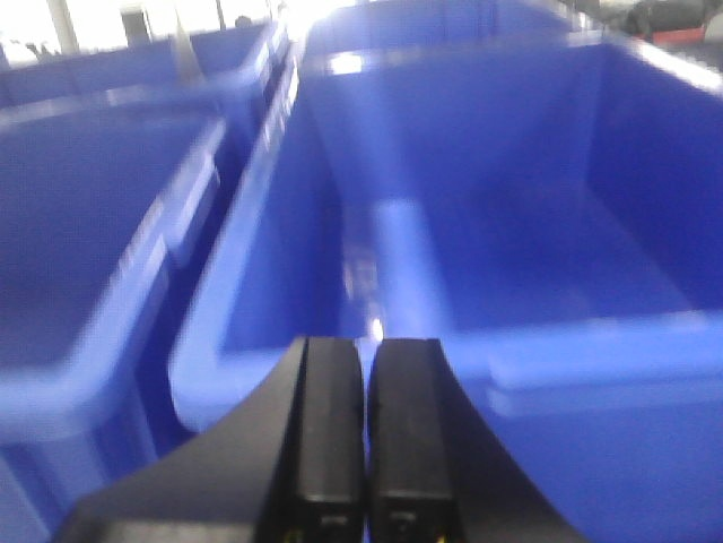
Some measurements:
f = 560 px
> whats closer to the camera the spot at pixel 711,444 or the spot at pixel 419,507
The spot at pixel 419,507.
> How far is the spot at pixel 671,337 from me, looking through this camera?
7.8 inches.
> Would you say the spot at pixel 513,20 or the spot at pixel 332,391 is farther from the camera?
The spot at pixel 513,20.
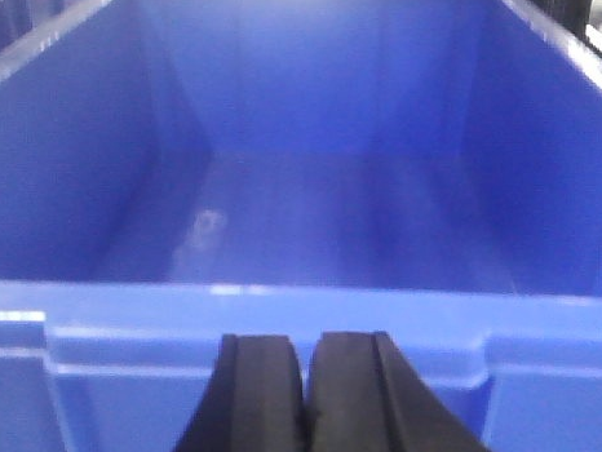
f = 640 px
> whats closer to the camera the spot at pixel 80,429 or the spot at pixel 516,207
The spot at pixel 80,429.
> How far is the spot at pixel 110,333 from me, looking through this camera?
7.1 inches.
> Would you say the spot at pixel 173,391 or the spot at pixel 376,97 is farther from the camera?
The spot at pixel 376,97.
